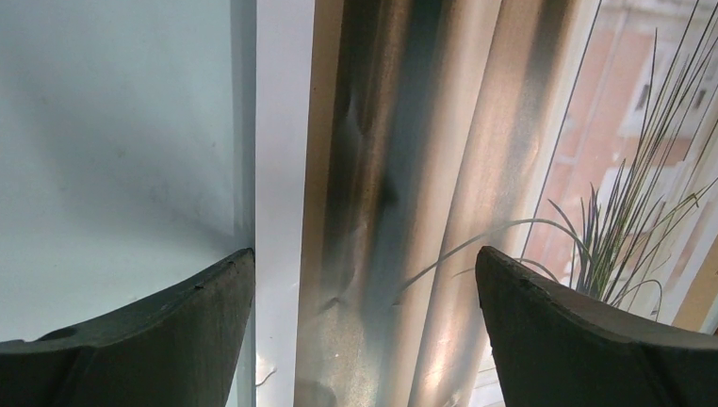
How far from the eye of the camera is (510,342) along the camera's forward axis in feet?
0.367

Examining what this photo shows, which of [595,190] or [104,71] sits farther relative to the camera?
[595,190]

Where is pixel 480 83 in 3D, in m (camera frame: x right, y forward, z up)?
(0.046, 0.153, 0.046)

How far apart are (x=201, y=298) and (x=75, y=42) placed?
0.077 metres

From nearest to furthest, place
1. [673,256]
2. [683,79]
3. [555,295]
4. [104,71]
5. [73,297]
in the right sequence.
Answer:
1. [555,295]
2. [104,71]
3. [73,297]
4. [683,79]
5. [673,256]

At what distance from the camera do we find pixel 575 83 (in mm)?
173

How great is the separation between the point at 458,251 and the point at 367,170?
0.066 metres

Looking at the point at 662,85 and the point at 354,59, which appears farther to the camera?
the point at 662,85

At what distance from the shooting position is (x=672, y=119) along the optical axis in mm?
206

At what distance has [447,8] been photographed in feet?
0.449

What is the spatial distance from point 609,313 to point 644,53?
0.154 meters

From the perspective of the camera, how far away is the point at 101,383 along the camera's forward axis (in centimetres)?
6.5

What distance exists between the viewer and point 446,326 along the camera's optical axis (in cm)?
20.2

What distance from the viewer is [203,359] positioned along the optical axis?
10.4 centimetres

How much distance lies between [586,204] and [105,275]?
0.219 meters

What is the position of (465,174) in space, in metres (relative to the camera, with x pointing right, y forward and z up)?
(0.045, 0.169, 0.012)

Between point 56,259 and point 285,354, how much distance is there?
0.088 metres

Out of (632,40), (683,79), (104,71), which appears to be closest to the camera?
(104,71)

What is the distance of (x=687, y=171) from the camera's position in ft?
0.753

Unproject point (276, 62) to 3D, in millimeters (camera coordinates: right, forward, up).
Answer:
(-26, 129, 44)

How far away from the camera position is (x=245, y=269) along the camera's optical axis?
0.138 meters

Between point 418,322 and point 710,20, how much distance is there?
7.85 inches

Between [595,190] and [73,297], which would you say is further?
[595,190]
